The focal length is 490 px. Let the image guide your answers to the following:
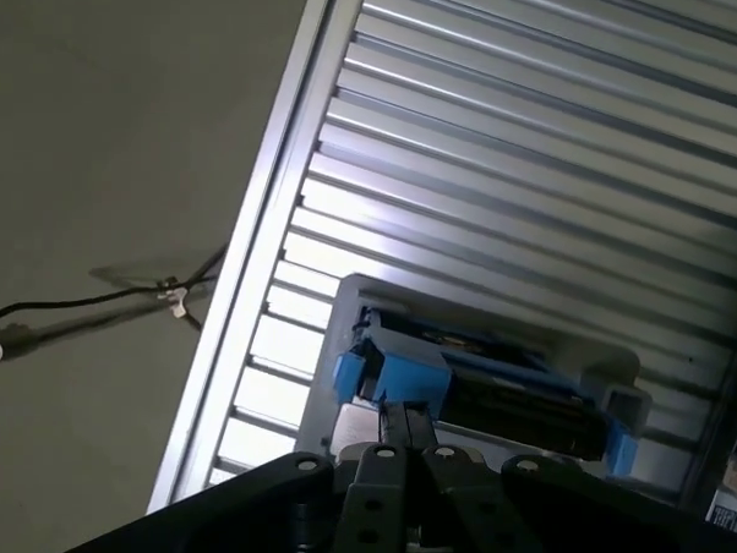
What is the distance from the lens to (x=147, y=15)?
110.4cm

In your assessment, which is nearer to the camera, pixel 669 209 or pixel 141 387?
pixel 669 209

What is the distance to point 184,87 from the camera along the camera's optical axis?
3.657ft

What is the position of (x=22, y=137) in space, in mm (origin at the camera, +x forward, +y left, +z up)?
(1103, 800, 321)

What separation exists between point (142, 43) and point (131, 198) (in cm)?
35.9

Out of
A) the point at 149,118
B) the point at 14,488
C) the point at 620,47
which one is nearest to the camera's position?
the point at 620,47

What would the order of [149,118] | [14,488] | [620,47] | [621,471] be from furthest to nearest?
[14,488]
[149,118]
[620,47]
[621,471]

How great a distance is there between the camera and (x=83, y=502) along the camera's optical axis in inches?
46.90

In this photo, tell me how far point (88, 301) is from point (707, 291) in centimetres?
120.4

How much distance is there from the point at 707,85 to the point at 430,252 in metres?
0.221

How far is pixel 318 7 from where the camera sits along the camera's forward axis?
331 mm

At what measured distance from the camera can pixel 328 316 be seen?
0.339 meters

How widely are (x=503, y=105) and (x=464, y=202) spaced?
2.81 inches

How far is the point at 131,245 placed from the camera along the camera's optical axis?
112.2 centimetres

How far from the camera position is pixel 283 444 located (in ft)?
1.126

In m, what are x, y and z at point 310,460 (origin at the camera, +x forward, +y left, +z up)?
(0.109, 0.013, -0.041)

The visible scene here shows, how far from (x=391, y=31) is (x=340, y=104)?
0.061 metres

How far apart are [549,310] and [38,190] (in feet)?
3.937

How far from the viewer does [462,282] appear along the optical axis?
339mm

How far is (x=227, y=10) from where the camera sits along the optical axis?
1.112 metres

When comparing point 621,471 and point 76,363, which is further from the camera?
point 76,363

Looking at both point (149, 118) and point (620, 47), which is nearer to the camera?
point (620, 47)

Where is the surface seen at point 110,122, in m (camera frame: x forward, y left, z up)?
(1.106, 0.596, 0.355)
